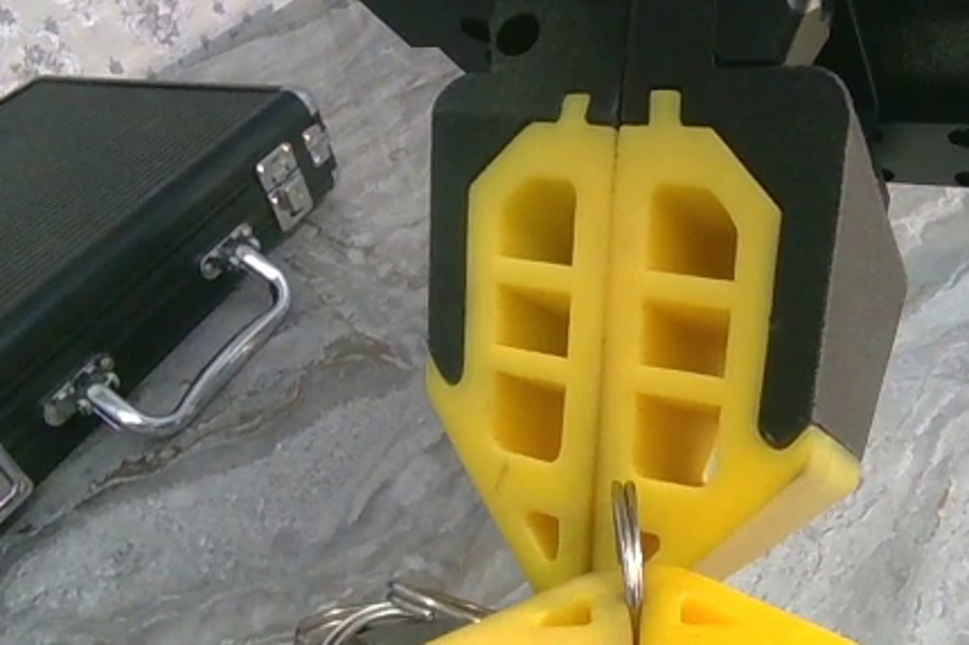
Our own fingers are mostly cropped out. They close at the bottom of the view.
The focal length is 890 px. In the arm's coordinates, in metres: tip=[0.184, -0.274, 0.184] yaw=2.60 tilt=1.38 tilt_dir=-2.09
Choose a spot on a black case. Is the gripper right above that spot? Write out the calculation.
Black case: pixel (43, 267)
Going straight down, the gripper lands at: (629, 623)
Offset right in the picture: about -0.252 m
Offset up in the picture: about 0.239 m
Picture right, in the arm's axes = (cos(yaw), sin(yaw)) = (cos(2.60), sin(2.60)) = (-0.857, 0.516)
Picture up, in the arm's axes = (-sin(yaw), cos(yaw)) = (-0.516, -0.857)
Move = offset right * picture right + offset up * picture up = -0.252 * (-0.857, 0.516) + 0.239 * (-0.516, -0.857) = (0.093, -0.335) m
New position = tip + move = (0.184, -0.274) + (0.093, -0.335) = (0.277, -0.609) m
Length of the move = sqrt(0.093^2 + (-0.335)^2) = 0.348 m
Lined up (within 0.02 m)? 0.348 >= 0.02, so no
